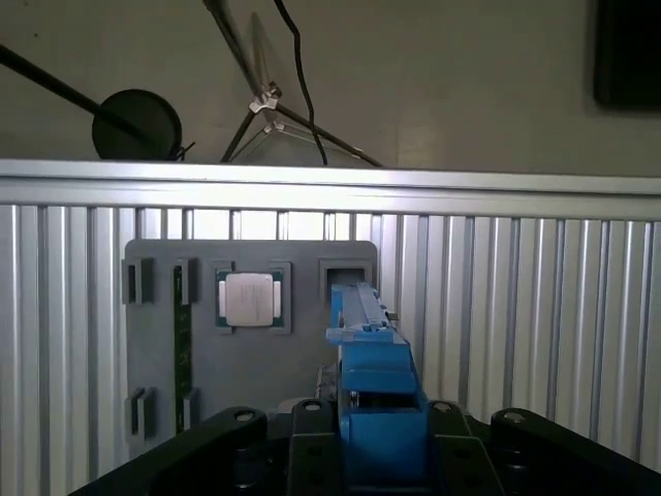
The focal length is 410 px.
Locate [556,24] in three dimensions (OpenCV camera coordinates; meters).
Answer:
(0.664, -0.674, 1.188)

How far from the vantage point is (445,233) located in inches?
13.82

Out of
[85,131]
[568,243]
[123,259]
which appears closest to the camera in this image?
[123,259]

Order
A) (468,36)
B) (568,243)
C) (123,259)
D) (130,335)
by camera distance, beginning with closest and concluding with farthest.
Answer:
(123,259) < (130,335) < (568,243) < (468,36)

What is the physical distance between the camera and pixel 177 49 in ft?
3.633

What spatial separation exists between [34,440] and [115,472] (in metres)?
0.341

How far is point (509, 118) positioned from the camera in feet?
3.861

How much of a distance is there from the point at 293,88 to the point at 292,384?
38.91 inches

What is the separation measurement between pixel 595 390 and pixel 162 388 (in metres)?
0.374

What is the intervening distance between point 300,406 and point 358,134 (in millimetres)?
1110

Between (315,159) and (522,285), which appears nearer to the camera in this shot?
(522,285)

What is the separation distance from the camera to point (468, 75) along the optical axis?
117.3 centimetres

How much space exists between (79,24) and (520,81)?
124.1cm

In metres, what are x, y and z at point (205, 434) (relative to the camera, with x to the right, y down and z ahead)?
(-0.030, 0.044, 0.099)

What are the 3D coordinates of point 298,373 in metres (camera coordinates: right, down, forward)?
(-0.026, 0.099, 0.338)

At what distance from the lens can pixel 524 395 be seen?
0.353 meters

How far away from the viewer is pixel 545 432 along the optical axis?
0.338ft

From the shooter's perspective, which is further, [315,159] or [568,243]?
[315,159]

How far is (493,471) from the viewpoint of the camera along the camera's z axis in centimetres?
8.3

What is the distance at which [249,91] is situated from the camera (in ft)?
3.659

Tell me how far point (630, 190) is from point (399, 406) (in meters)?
0.359

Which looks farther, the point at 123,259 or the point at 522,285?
the point at 522,285

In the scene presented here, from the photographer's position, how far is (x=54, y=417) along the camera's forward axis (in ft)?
1.102
